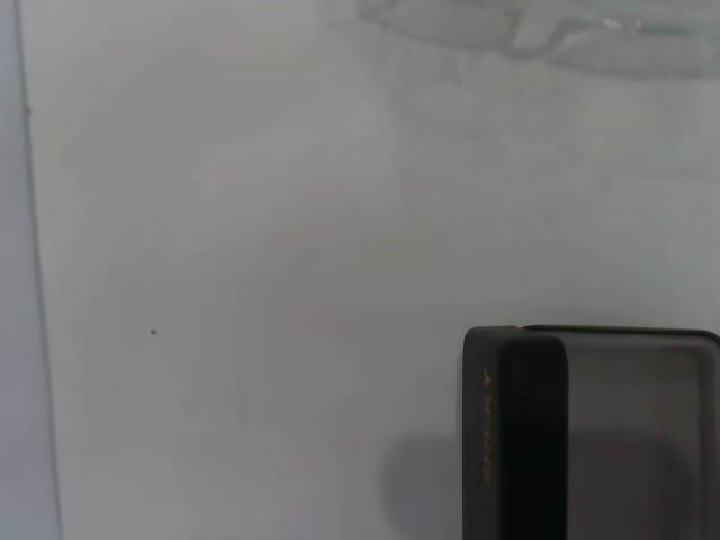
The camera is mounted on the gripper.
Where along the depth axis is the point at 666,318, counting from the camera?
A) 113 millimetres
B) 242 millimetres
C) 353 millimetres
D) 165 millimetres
B)
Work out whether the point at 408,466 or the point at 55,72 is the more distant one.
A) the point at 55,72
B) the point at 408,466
A)
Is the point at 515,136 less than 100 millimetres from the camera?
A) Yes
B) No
B)
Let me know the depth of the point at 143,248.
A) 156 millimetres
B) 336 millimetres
B)
